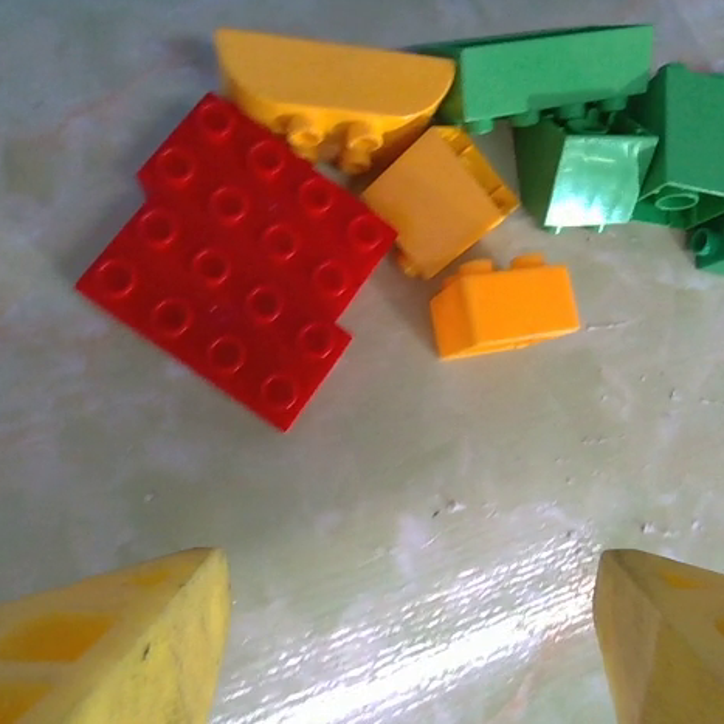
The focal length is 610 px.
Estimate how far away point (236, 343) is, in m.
0.152
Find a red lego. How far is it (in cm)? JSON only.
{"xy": [244, 255], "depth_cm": 15.6}
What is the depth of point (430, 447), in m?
0.185
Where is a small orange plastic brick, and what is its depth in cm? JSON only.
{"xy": [441, 196], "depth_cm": 16.8}
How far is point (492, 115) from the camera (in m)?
0.173
